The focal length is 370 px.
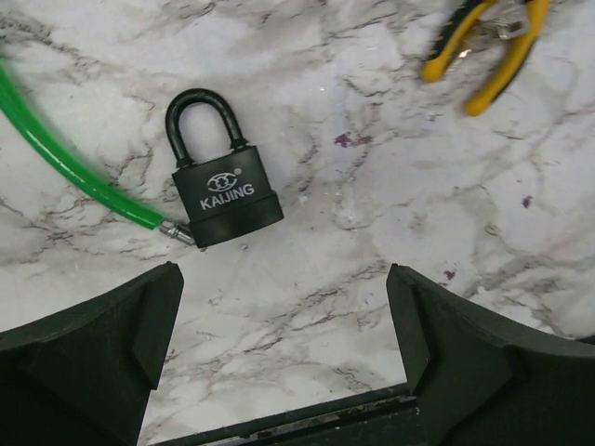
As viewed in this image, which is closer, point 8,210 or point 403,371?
point 8,210

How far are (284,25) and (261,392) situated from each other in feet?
0.865

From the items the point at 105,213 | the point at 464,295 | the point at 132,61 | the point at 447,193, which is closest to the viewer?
the point at 132,61

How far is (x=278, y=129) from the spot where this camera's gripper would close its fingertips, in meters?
0.115

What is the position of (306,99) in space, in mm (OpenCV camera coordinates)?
(4, -80, 228)

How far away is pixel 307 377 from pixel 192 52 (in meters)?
0.247

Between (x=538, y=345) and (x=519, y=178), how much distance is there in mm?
236

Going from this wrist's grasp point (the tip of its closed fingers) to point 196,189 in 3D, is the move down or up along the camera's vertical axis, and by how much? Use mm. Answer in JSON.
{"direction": "up", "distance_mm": 41}

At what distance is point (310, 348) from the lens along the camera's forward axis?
284 millimetres

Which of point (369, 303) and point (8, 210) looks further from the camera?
point (369, 303)

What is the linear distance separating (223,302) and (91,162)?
125 millimetres

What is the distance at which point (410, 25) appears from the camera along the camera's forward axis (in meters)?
0.224

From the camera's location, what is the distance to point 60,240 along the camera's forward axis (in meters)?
0.232

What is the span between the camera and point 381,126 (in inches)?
9.46

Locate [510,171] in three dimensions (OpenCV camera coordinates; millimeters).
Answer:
(153, -41, 264)

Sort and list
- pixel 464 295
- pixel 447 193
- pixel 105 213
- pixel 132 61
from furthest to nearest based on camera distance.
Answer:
pixel 464 295 → pixel 447 193 → pixel 105 213 → pixel 132 61

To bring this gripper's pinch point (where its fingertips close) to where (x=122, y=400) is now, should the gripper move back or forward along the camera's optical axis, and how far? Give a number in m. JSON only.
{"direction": "back", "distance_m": 0.048}

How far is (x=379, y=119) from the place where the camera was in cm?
23.9

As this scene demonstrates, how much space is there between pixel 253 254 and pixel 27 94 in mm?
162

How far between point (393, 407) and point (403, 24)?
0.298 meters

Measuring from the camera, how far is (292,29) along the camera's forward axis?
0.705 feet

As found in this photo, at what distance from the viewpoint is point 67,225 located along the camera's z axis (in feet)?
0.753

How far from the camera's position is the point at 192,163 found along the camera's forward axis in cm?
21.7

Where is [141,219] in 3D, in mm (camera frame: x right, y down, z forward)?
(-98, -5, 224)

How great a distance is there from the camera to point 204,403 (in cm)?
28.6

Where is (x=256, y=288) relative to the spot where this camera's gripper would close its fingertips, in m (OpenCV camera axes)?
(-0.025, 0.025, 0.113)

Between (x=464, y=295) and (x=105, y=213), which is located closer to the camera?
(x=105, y=213)
